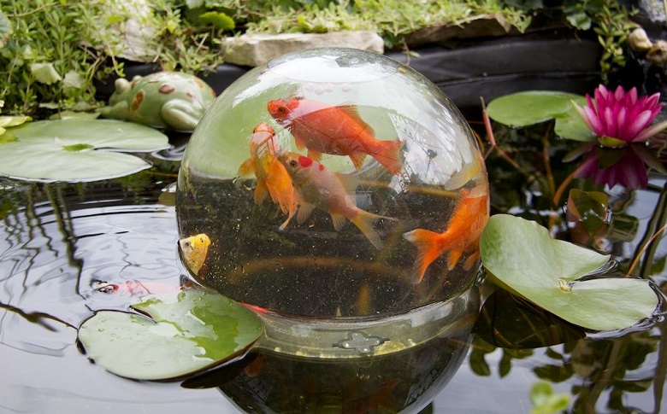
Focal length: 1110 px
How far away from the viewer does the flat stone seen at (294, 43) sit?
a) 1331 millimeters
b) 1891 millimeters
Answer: b
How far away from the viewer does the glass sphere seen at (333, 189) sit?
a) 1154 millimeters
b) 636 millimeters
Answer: a
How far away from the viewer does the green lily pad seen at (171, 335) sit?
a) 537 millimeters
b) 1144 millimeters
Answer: b
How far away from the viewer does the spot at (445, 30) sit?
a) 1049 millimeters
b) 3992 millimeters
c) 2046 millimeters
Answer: c
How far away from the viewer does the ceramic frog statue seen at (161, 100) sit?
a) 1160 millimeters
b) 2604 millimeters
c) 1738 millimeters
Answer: c
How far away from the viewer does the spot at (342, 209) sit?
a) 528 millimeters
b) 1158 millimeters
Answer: b
